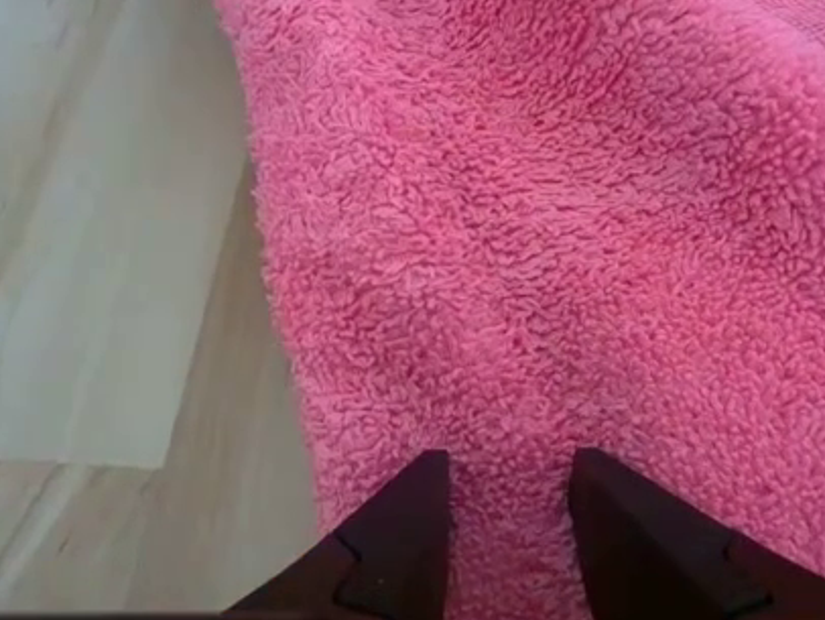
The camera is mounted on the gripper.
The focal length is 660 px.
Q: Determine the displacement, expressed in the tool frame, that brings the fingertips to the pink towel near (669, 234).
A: 0.030 m right, 0.034 m up, 0.030 m forward
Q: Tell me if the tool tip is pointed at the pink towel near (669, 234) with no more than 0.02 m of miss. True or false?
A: false
